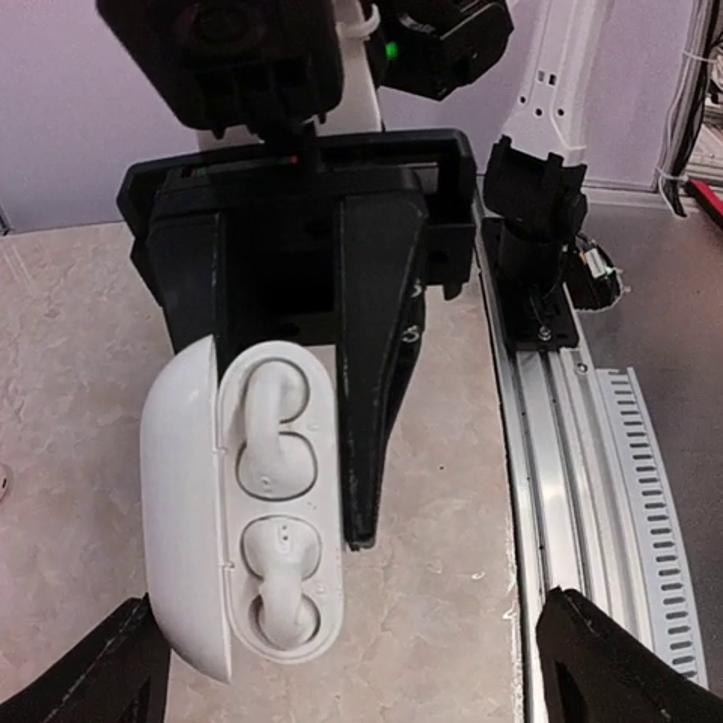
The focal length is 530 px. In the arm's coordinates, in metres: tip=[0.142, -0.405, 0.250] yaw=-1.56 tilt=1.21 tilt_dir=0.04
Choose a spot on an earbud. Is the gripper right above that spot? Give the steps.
Earbud: at (280, 546)
Where the gripper would land: (351, 625)
Gap right in the picture ≈ -0.011 m
Gap up in the picture ≈ 0.012 m
Picture right, in the arm's axes = (cos(yaw), sin(yaw)) = (cos(-1.56), sin(-1.56)) = (0.011, -1.000)
Picture up, in the arm's axes = (-sin(yaw), cos(yaw)) = (1.000, 0.011)
Move = gap right × picture right + gap up × picture up = -0.011 × (0.011, -1.000) + 0.012 × (1.000, 0.011) = (0.012, 0.011) m
Target = tip + move = (0.142, -0.405) + (0.012, 0.011) = (0.154, -0.394) m
Length of the move = √(0.012² + 0.011²) = 0.016 m
Lined up (within 0.02 m)? 0.016 < 0.02, so yes
